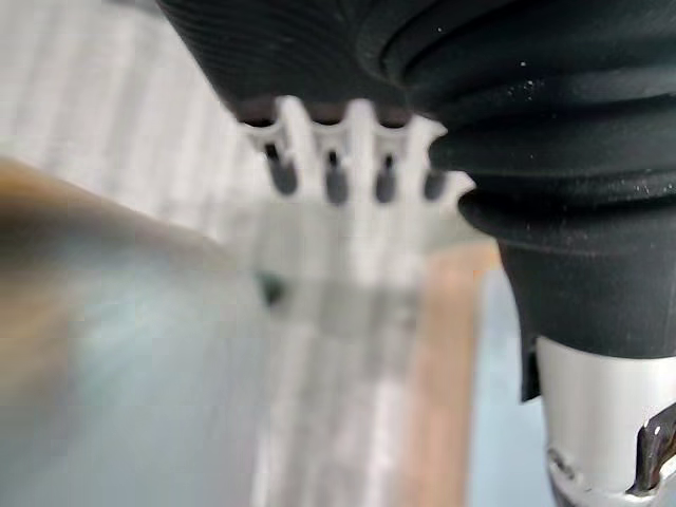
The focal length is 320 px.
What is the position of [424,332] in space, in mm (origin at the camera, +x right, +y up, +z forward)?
(134, -119, 557)

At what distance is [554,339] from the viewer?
86mm

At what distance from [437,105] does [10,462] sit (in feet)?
0.458

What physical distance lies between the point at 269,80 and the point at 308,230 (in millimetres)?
465

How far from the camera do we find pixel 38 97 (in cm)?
45.4

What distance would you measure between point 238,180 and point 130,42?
0.262 metres

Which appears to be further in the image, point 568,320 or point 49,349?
point 49,349

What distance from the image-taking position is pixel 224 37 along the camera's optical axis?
0.072 meters

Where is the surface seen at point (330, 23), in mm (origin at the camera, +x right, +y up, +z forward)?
(-4, 49, 66)

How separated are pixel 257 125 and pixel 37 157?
0.533 m

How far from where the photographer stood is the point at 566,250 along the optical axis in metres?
0.062

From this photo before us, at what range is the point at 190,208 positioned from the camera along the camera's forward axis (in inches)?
19.53

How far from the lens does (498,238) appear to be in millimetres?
73

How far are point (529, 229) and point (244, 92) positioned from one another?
8.1cm

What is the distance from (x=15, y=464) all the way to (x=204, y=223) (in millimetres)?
453

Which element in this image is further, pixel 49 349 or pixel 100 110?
pixel 100 110

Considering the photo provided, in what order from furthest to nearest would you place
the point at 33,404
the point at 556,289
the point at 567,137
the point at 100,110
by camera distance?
the point at 100,110 → the point at 33,404 → the point at 556,289 → the point at 567,137

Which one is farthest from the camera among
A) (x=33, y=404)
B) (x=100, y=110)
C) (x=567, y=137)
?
(x=100, y=110)

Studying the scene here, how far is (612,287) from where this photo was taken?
0.066 meters

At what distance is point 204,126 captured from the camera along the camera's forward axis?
512 mm

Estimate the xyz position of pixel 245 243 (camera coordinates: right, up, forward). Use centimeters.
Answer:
(-16.4, 3.3, 51.5)

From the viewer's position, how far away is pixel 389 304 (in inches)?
22.68

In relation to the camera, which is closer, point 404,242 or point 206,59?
point 206,59
